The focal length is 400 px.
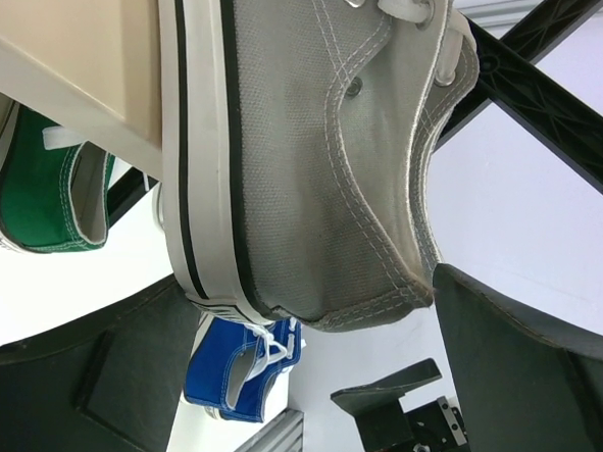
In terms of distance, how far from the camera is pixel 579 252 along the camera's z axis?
0.59 metres

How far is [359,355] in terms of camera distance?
0.74 m

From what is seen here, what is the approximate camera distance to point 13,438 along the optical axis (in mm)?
63

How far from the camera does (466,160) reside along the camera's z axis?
656 millimetres

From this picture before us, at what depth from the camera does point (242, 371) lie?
1.541ft

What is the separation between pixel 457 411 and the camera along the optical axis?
38.1 centimetres

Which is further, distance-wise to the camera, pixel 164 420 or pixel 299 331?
pixel 299 331

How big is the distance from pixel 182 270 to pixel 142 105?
0.05 meters

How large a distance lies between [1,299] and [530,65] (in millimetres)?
385

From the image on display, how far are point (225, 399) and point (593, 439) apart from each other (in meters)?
0.42

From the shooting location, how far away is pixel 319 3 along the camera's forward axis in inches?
4.76

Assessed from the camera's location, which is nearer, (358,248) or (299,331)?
(358,248)

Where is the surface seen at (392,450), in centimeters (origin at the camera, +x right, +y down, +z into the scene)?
(8.7, 21.6, 37.9)

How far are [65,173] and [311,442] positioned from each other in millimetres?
729

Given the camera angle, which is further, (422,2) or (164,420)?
(422,2)

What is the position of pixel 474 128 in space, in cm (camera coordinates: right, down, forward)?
(28.9, -16.3, 65.0)

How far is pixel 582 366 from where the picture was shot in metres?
0.06
